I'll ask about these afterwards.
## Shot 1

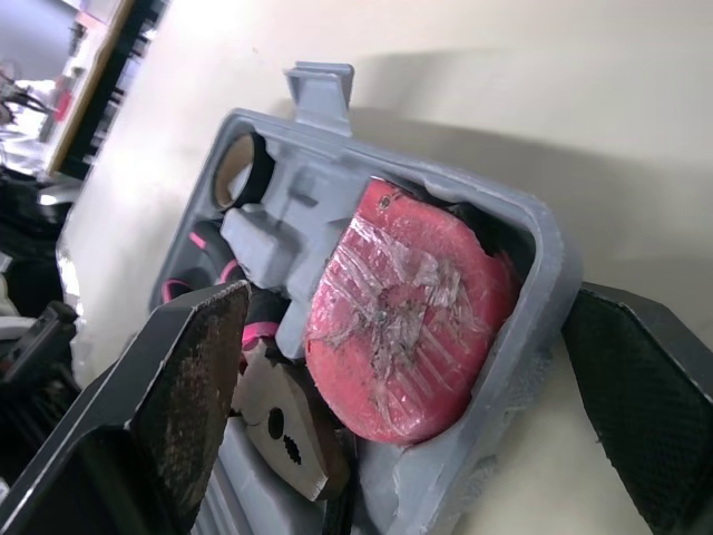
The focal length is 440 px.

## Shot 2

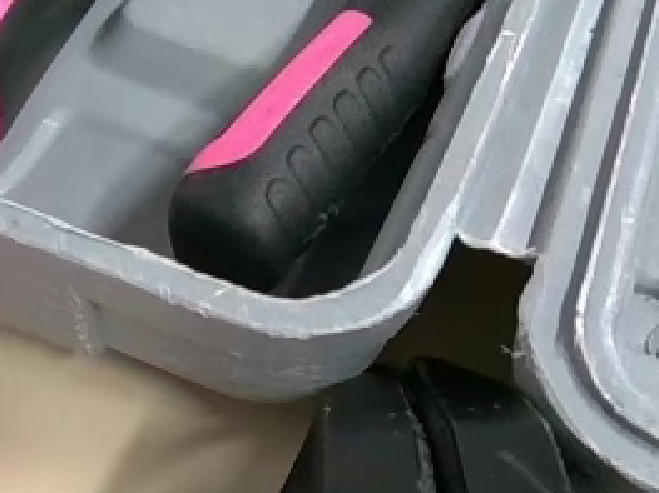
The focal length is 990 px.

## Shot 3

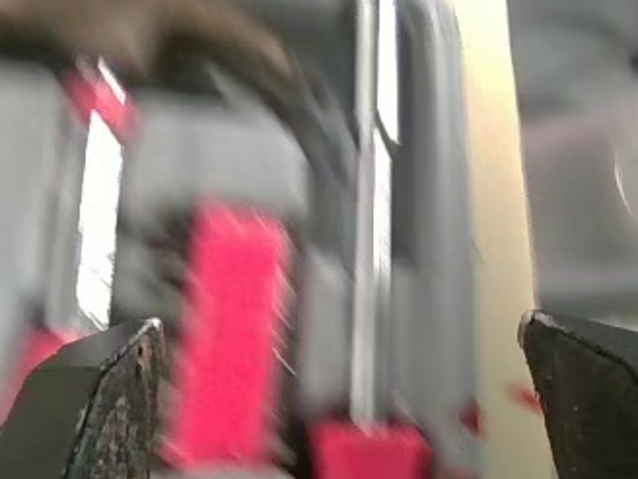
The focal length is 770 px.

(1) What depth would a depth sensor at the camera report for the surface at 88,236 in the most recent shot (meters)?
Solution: The depth is 0.137 m.
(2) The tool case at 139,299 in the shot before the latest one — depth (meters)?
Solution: 0.081 m.
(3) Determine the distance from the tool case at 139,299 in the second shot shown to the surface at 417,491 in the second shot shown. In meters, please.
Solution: Around 0.028 m.
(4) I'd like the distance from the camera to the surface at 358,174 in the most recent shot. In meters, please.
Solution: The camera is 0.161 m from the surface at 358,174 in the most recent shot.
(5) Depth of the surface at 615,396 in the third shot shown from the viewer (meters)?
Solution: Looks like 0.082 m.
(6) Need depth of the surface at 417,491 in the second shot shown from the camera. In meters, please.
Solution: About 0.071 m from the camera.
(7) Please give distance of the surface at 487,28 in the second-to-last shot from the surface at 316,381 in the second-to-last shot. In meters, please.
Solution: I get 0.046 m.
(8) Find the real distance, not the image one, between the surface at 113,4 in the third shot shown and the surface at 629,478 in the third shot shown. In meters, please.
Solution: 0.125 m or so.
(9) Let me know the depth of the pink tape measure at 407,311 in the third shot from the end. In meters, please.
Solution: The pink tape measure at 407,311 in the third shot from the end sits about 0.101 m away.
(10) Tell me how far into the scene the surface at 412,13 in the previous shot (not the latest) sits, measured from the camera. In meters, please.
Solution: Somewhere near 0.107 m.
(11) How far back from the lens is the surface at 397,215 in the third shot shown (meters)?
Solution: 0.159 m from the camera.
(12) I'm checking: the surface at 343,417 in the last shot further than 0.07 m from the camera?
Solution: Yes
